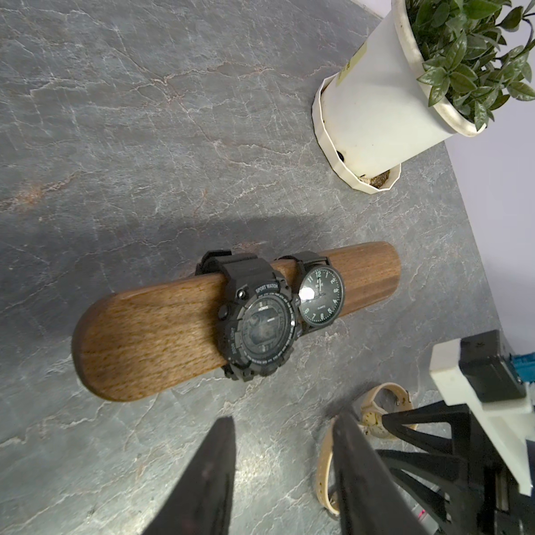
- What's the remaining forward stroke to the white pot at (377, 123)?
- 30.1 centimetres
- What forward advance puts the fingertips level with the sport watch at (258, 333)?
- 7.0 centimetres
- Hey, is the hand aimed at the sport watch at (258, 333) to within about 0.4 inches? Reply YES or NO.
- NO
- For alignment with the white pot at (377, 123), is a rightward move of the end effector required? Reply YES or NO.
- YES
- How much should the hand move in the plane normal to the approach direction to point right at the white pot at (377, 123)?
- right 11.0 centimetres, up 6.7 centimetres
